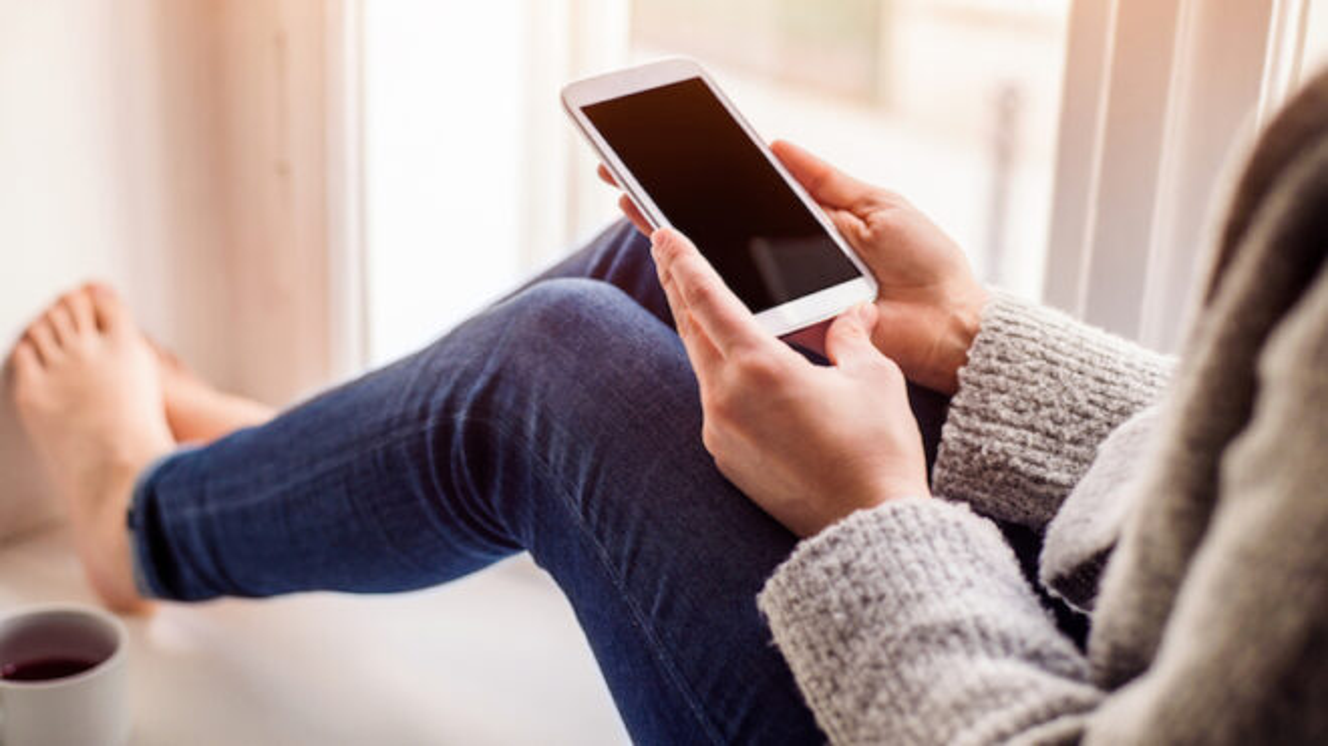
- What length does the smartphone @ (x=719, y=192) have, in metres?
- roughly 0.155m
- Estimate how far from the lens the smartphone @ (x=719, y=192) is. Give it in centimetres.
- roughly 93.8cm
